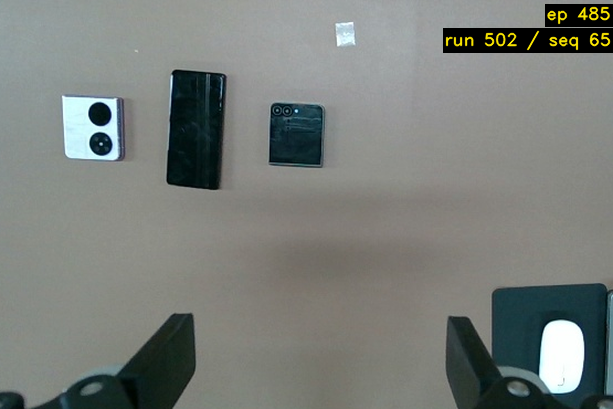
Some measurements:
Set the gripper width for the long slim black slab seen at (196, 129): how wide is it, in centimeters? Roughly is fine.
7 centimeters
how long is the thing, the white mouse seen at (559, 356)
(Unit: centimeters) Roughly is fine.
11 centimeters
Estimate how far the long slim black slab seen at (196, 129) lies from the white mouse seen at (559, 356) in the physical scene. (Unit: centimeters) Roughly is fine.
59 centimeters
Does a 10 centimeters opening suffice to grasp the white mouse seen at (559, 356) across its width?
Yes
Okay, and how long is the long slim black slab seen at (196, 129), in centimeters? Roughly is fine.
15 centimeters
